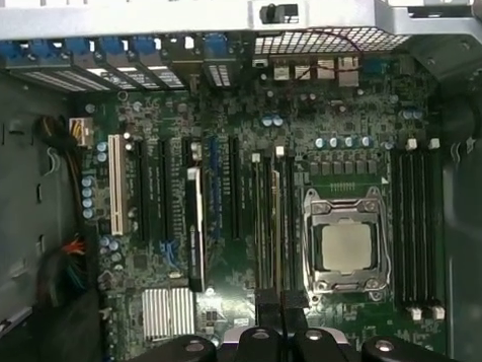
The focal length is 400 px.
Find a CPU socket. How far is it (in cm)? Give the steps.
Location: (346, 259)
Edge pixels: (343, 198), (347, 291)
Apparent size = √((347 - 343)² + (291 - 198)²) = 93 px
True size ≈ 8.2 cm
Depth = focal length · true size / apparent size = 400 · 8.2 / 93 = 35.3 cm
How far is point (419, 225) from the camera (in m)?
0.358
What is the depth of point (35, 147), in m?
0.292
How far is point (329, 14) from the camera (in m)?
0.206
